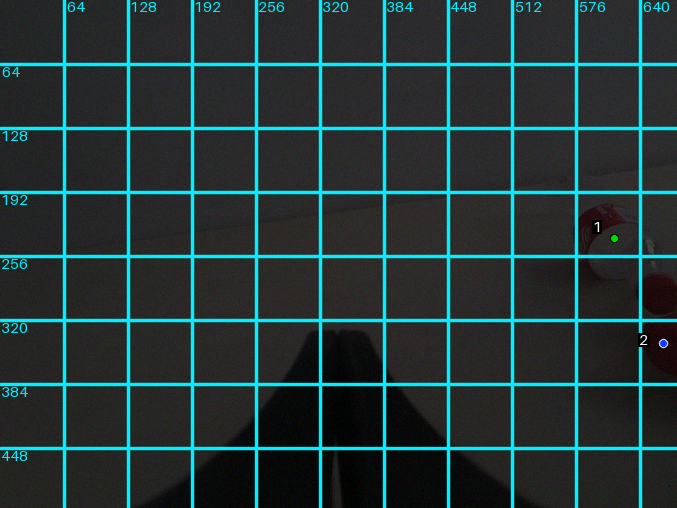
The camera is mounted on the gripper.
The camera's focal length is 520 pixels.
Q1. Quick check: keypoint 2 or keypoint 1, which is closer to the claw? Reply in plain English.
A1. Closest is keypoint 2.

